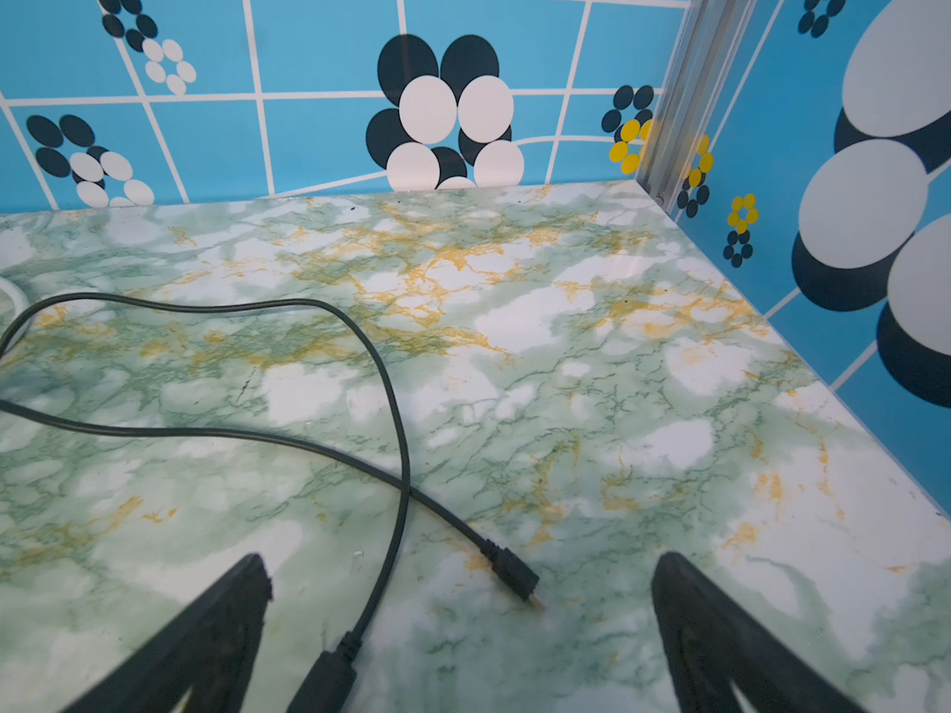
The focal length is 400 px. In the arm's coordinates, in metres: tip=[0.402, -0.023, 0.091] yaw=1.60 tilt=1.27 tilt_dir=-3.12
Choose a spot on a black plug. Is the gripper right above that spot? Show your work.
Black plug: pixel (324, 691)
Going straight down, the gripper lands at: (446, 653)
Gap right in the image ≈ -0.042 m
Gap up in the image ≈ -0.011 m
Image right, in the arm's axes = (cos(yaw), sin(yaw)) = (cos(1.60), sin(1.60)) = (-0.029, 1.000)
Image up, in the arm's axes = (-sin(yaw), cos(yaw)) = (-1.000, -0.029)
Move = gap right × image right + gap up × image up = -0.042 × (-0.029, 1.000) + (-0.011) × (-1.000, -0.029) = (0.012, -0.042) m
Target = tip + move = (0.402, -0.023) + (0.012, -0.042) = (0.414, -0.065) m
Length of the move = √(0.012² + (-0.042)²) = 0.044 m
Lined up (within 0.02 m)? 0.044 ≥ 0.02, so no
